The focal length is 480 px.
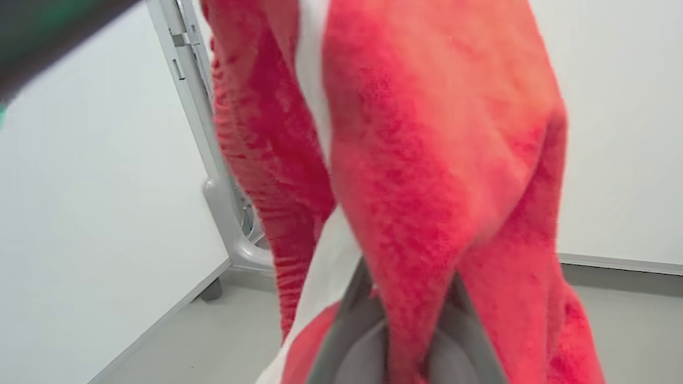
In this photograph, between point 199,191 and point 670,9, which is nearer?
point 670,9

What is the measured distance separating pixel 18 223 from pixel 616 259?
0.88 metres

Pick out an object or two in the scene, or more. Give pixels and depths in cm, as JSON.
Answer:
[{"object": "clothing", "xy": [438, 141], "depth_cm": 7.9}]

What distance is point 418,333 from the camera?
7.8 cm

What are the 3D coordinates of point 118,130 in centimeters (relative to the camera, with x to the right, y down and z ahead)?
(-33.5, -9.2, 75.2)

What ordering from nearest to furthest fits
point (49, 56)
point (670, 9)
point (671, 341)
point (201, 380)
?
point (49, 56) → point (670, 9) → point (671, 341) → point (201, 380)

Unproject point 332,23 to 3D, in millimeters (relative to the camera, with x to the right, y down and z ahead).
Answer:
(-1, -27, 77)

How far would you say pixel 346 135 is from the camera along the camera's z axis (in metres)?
0.08

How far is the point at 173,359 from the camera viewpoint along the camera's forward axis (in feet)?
2.89

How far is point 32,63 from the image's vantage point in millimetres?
67

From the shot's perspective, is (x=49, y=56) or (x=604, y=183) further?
(x=604, y=183)

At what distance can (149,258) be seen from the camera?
815 mm

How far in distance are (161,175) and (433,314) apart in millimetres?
811

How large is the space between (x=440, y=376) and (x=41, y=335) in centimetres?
75.2

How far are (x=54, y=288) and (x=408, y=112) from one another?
29.21 inches

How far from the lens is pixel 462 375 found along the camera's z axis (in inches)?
2.63

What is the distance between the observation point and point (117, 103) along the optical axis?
74.9 centimetres

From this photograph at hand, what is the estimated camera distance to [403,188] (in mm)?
79
